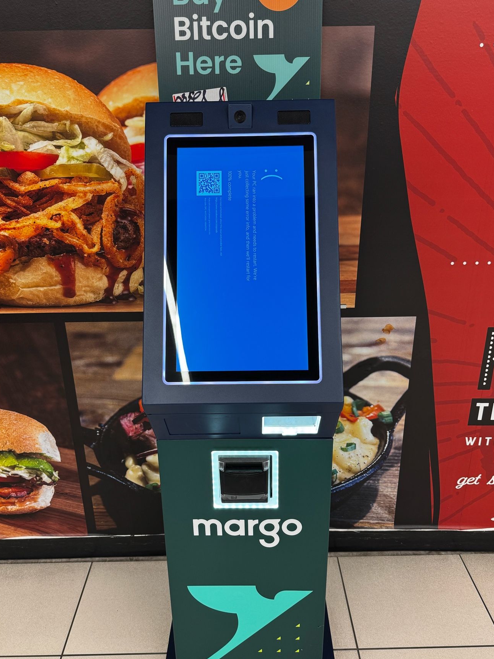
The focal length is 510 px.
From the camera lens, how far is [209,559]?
1.55 meters

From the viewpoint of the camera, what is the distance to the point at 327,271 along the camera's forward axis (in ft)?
4.40

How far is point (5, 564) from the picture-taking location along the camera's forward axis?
92.2 inches

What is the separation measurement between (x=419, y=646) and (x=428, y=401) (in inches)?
36.1

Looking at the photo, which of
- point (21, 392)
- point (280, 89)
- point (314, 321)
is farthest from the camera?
point (21, 392)

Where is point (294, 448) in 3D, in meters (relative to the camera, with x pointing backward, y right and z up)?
(-1.41, 0.13, -0.33)

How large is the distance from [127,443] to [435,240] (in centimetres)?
148

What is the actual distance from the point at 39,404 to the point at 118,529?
688mm

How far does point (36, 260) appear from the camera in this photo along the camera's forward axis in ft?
6.20

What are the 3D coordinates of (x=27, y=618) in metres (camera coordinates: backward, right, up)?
(-2.08, -0.89, -1.17)

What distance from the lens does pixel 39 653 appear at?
194cm

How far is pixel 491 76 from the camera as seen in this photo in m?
1.74

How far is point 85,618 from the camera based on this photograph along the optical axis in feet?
6.77

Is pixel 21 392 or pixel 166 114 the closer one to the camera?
pixel 166 114

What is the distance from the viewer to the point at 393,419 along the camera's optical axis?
216 centimetres

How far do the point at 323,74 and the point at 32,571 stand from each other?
7.74 ft

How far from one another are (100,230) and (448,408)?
1.55 metres

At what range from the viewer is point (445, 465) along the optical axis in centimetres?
221

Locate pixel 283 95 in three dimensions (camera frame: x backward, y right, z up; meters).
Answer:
(-1.68, 0.12, 0.76)

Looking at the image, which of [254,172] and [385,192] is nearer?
[254,172]

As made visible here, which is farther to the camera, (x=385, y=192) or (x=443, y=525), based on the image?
(x=443, y=525)

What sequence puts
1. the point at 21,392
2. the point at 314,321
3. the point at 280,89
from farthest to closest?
the point at 21,392, the point at 280,89, the point at 314,321

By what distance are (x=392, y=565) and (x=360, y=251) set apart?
1.40m
